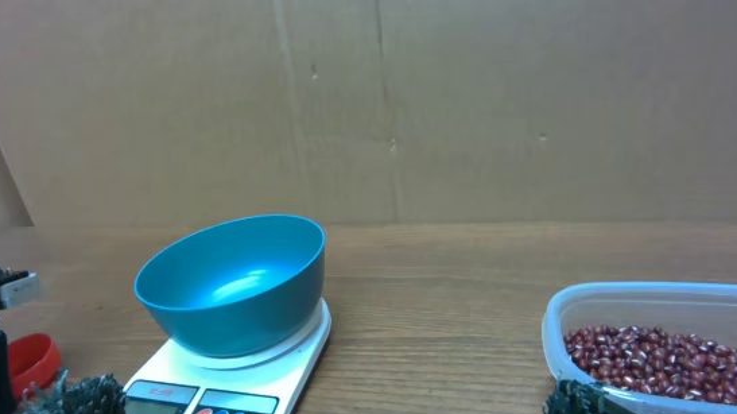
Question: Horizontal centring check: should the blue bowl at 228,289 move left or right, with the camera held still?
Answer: right

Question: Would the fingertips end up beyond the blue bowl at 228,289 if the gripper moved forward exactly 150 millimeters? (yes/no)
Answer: no

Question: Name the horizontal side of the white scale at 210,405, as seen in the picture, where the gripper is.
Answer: right

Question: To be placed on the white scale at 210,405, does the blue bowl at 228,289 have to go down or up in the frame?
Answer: down

